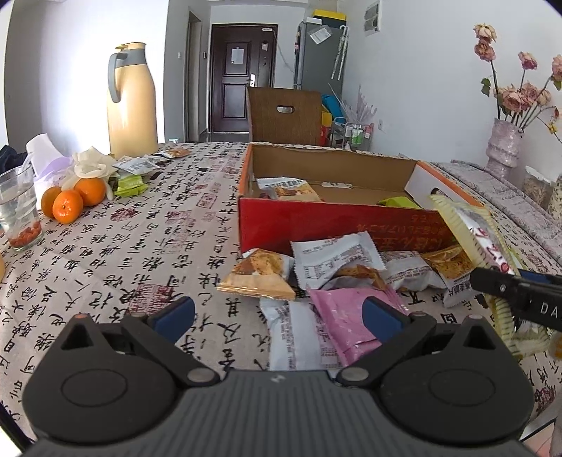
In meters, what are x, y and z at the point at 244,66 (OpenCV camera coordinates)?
(-0.625, -2.997, 3.986)

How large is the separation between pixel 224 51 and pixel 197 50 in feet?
2.711

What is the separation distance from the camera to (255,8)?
331.3cm

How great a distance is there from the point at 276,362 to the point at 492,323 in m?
0.233

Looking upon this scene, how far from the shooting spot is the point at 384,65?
168.1cm

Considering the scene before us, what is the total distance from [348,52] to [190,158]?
2.847 metres

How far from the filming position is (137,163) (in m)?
0.433

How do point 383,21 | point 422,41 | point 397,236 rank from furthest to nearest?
point 383,21 → point 422,41 → point 397,236

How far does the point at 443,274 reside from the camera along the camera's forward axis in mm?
241

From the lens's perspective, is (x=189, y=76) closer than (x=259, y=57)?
Yes

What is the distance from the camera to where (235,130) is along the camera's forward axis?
446.4 cm

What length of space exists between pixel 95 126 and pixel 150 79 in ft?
8.618

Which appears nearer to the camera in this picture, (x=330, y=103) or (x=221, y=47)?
(x=330, y=103)

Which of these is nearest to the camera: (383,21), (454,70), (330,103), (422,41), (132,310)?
(132,310)

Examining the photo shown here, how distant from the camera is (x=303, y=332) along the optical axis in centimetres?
17.2

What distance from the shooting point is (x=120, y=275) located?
234mm

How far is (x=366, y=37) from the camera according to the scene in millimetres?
1891

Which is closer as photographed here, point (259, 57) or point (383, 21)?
point (383, 21)

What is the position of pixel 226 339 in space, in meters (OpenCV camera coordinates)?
(-0.041, 0.081, 0.189)

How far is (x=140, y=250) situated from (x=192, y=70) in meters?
4.042

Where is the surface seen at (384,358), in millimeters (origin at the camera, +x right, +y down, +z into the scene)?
(30, 35, 65)

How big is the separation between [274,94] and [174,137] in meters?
2.154

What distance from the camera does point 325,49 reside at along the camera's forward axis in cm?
250.2
